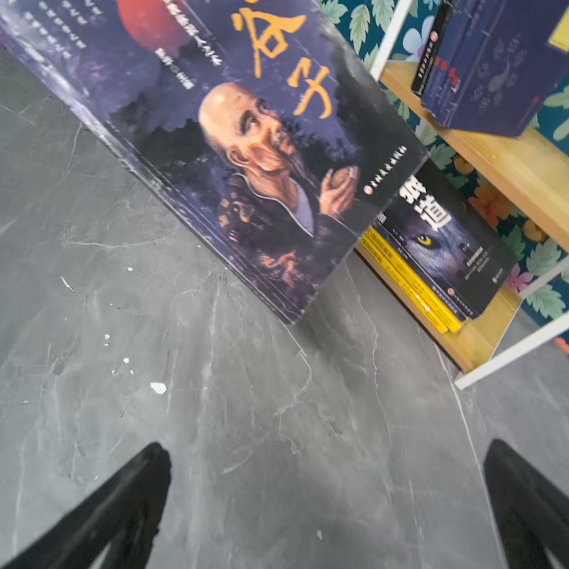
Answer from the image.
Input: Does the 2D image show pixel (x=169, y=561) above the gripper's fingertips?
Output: no
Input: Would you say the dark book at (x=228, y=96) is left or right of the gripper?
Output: left
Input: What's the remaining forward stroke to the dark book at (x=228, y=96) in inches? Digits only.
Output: 5.6
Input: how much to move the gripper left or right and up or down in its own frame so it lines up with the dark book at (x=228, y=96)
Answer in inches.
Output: left by 2.0, then up by 3.6
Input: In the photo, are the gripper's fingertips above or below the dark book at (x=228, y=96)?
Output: below
